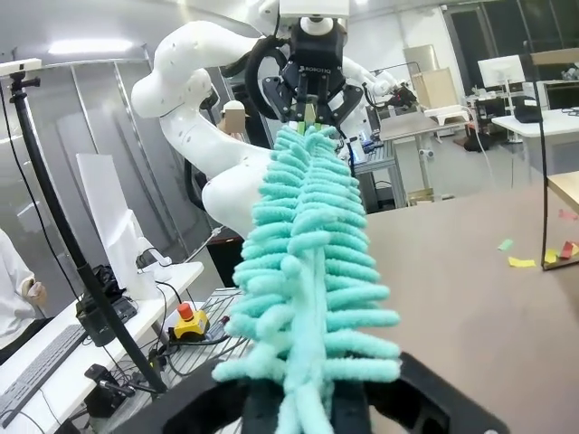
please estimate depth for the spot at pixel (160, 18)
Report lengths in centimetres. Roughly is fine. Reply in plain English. From the lens, the spot at pixel (160, 18) is about 272 cm away.
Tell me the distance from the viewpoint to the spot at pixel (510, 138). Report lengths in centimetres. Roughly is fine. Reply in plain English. The range from the camera to the spot at pixel (510, 138) is 405 cm.
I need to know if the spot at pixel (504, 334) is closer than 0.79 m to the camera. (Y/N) Y.
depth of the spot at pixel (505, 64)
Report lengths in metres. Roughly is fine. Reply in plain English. The spot at pixel (505, 64) appears at a camera distance of 3.75 m.
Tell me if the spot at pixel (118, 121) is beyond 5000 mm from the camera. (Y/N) N.
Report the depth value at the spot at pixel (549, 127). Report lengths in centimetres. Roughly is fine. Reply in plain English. Seen from the camera, the spot at pixel (549, 127) lies at a depth of 118 cm.
